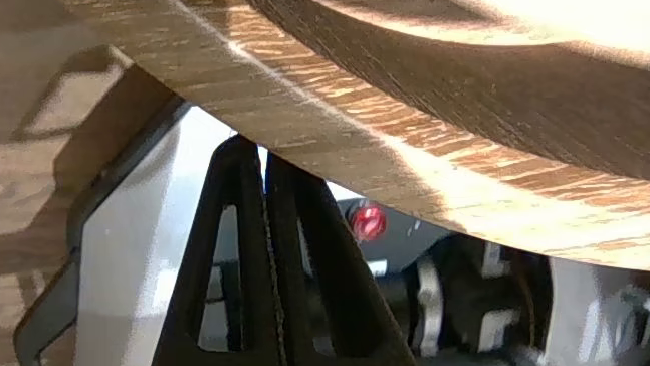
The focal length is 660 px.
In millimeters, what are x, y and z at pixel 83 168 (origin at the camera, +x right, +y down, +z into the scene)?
(-295, -18, 768)

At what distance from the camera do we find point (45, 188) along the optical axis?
0.769 meters

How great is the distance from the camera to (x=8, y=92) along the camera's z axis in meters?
0.716

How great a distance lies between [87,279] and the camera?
0.537 meters

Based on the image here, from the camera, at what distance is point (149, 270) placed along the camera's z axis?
52.8 centimetres

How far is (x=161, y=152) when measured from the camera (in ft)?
1.585

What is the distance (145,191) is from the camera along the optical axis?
19.61 inches

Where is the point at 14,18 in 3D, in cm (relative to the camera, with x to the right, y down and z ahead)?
(-34.5, -18.4, 68.4)

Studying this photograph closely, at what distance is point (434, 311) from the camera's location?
716 mm

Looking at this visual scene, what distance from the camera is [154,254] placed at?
0.522 m

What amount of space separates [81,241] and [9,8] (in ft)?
1.060

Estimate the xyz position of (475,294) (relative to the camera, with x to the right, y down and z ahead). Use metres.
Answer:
(0.162, 0.122, 0.769)

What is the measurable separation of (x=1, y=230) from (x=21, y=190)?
65 mm

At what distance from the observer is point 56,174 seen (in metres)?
0.764

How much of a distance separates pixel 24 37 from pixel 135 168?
31.9cm
